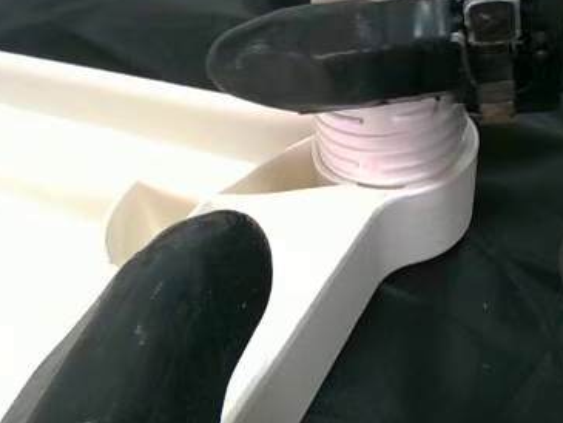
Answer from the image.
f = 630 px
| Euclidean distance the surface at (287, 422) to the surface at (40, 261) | 11.6 centimetres |
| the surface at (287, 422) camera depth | 16.1 centimetres |
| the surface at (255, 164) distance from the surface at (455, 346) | 9.7 centimetres |
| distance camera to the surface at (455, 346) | 18.2 centimetres |
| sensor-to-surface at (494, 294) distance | 19.1 centimetres |
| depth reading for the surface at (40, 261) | 23.1 centimetres |
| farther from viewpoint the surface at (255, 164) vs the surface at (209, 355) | The surface at (255, 164) |
